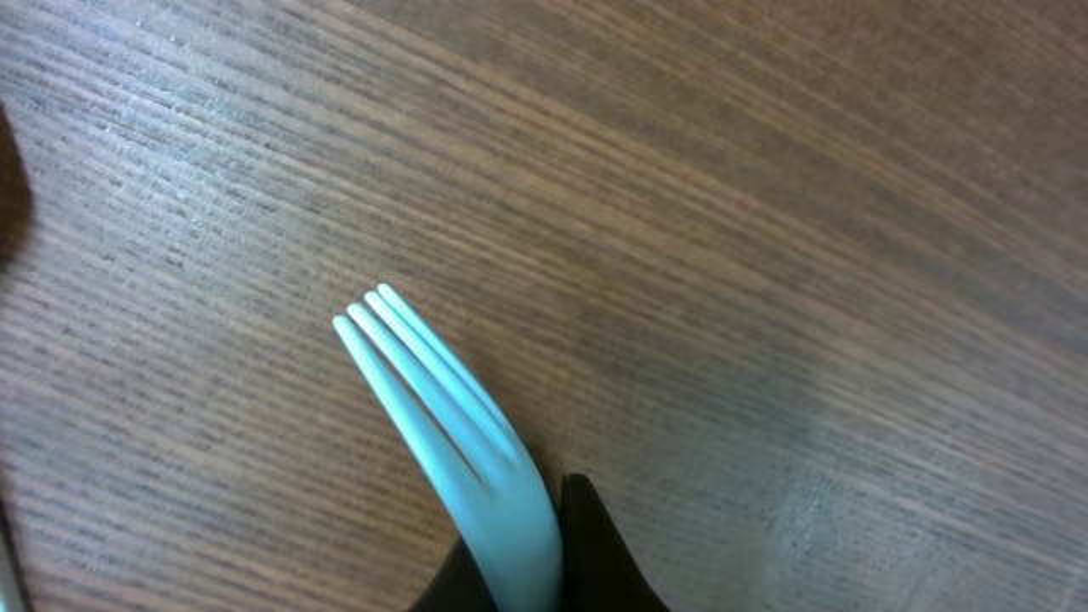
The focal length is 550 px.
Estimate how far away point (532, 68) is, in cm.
10.0
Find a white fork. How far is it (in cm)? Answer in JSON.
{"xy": [470, 453], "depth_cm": 9.3}
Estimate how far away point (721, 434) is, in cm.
11.0
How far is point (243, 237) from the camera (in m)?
0.091
